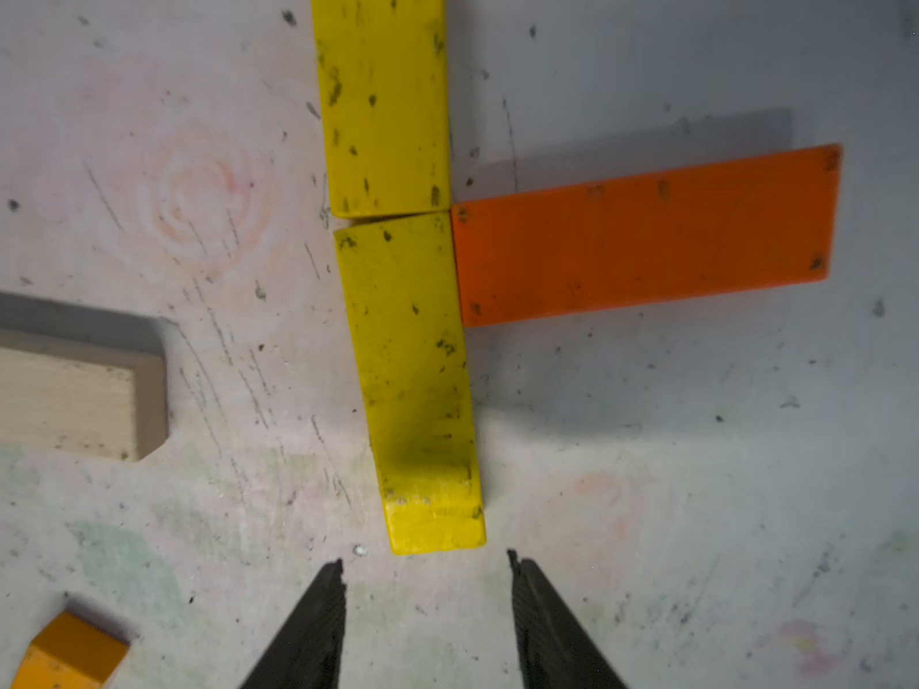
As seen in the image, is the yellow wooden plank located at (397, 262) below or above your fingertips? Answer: In the image, the yellow wooden plank located at (397, 262) is above the fingertips.
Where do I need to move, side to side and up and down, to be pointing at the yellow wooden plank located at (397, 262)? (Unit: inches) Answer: It needs 0.2 inches left and 2.5 inches up.
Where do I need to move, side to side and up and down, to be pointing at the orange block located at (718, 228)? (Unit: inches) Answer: It needs 2.8 inches right and 2.8 inches up.
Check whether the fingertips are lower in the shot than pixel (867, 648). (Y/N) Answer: N.
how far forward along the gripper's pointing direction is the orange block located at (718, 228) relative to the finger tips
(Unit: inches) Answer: Still 1.3 inches.
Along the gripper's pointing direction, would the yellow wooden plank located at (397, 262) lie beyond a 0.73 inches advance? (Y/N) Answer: Y
